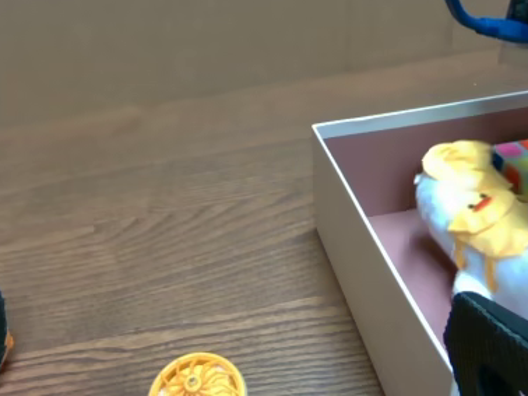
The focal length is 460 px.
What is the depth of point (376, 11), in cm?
58.8
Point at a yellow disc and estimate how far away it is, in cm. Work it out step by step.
Position in the image: (201, 374)
Endpoints: (159, 374), (240, 374)
Size in pixels = 240 - 159 = 81 px
True size ≈ 4.4 cm
Depth = focal length · true size / size in pixels = 460 · 4.4 / 81 = 25.0 cm
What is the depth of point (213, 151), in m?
0.483
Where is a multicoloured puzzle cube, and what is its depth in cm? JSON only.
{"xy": [521, 157], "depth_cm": 30.8}
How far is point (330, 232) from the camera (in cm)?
31.1
